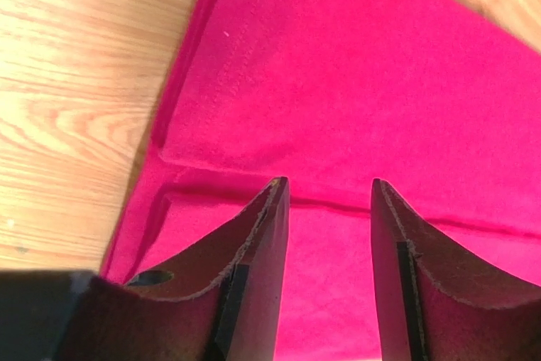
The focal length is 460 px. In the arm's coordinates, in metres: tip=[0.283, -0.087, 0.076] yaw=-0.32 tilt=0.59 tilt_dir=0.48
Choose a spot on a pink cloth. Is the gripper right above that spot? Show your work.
Pink cloth: at (346, 82)
Spot straight below the gripper: (265, 112)
Error right in the image ~ 0.040 m
Error up in the image ~ 0.008 m
Image right, in the arm's axes = (cos(yaw), sin(yaw)) = (cos(-0.32), sin(-0.32)) = (0.949, -0.315)
Image up, in the arm's axes = (-sin(yaw), cos(yaw)) = (0.315, 0.949)
Move = error right * image right + error up * image up = 0.040 * (0.949, -0.315) + 0.008 * (0.315, 0.949) = (0.040, -0.005) m
Target = tip + move = (0.283, -0.087) + (0.040, -0.005) = (0.323, -0.092) m
Length of the move = sqrt(0.040**2 + (-0.005)**2) = 0.040 m
Lined up (within 0.02 m)? 0.040 >= 0.02, so no
